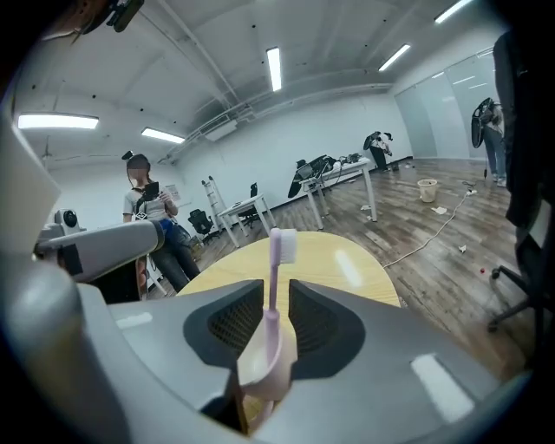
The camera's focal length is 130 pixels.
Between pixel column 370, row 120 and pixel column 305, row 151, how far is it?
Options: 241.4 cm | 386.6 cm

241.4 cm

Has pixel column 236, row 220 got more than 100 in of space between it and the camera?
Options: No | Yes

Yes

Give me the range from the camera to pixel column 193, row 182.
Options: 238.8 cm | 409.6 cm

409.6 cm

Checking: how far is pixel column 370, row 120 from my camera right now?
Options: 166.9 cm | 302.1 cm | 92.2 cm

302.1 cm

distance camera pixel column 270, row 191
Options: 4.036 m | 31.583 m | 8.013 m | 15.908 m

4.036 m

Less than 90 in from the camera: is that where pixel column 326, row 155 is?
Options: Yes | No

Yes

